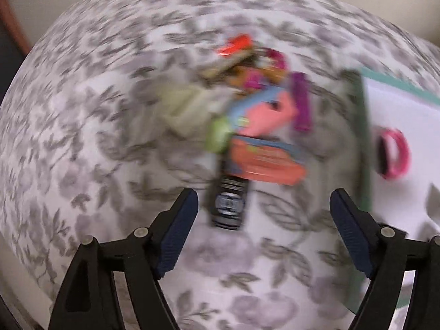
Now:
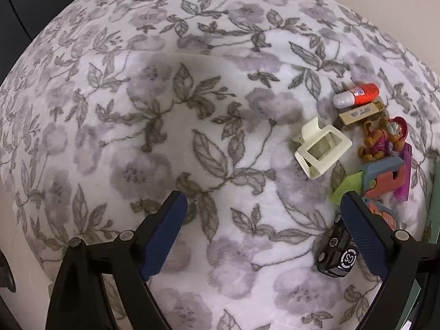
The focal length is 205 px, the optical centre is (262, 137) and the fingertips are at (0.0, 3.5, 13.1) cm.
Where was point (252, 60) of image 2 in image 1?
[133, 62]
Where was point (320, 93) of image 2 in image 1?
[189, 63]
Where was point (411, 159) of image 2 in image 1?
[310, 86]
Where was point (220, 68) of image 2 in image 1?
[112, 78]
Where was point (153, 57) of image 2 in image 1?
[71, 90]
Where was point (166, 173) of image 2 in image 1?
[86, 169]
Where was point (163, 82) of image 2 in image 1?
[79, 106]
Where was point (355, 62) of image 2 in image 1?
[229, 23]
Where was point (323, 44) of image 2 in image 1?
[195, 21]
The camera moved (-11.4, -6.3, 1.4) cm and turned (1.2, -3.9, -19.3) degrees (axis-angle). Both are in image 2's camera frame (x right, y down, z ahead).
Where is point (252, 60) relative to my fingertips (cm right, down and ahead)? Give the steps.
In image 1: (133, 62)
Lens distortion: too large to triangulate
Depth: about 23.4 cm
Right of the camera: about -1.2 cm
Down from the camera: about -9.2 cm
Offset = (right, down, depth) - fingertips = (-1.2, -9.2, 23.4) - (0.0, 3.5, 13.1) = (-1.2, -12.7, 10.3) cm
Between the fingers? no
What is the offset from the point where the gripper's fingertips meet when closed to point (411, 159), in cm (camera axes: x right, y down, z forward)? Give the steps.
In image 1: (310, 86)
Lens distortion: too large to triangulate
Depth: about 22.5 cm
Right of the camera: about 20.3 cm
Down from the camera: about 3.0 cm
Offset = (right, down, depth) - fingertips = (20.3, 3.0, 22.5) - (0.0, 3.5, 13.1) = (20.3, -0.5, 9.4) cm
Between the fingers? no
